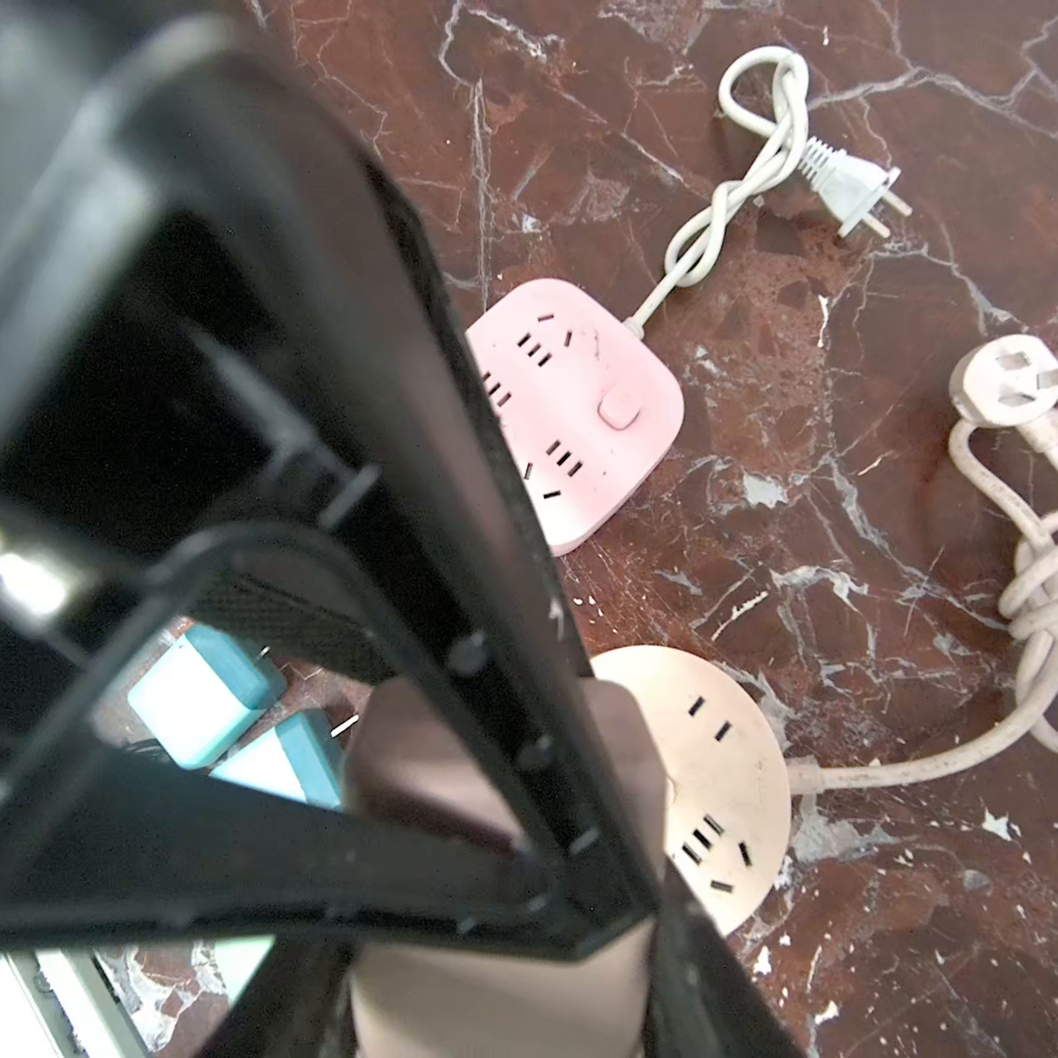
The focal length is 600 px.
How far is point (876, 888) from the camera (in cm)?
24.0
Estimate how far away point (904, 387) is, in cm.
28.8
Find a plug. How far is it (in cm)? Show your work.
Location: (1009, 376)
Edge pixels: (986, 343), (1026, 423)
Size in pixels = √((1026 − 986)² + (423 − 343)²) = 89 px
True size ≈ 3.7 cm
Depth = focal length × true size ÷ size in pixels = 600 × 3.7 ÷ 89 = 24.9 cm
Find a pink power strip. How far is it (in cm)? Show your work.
Location: (585, 398)
Edge pixels: (538, 279), (627, 498)
Size in pixels = √((627 − 538)² + (498 − 279)²) = 236 px
True size ≈ 10.3 cm
Depth = focal length × true size ÷ size in pixels = 600 × 10.3 ÷ 236 = 26.2 cm
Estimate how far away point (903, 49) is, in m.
0.333
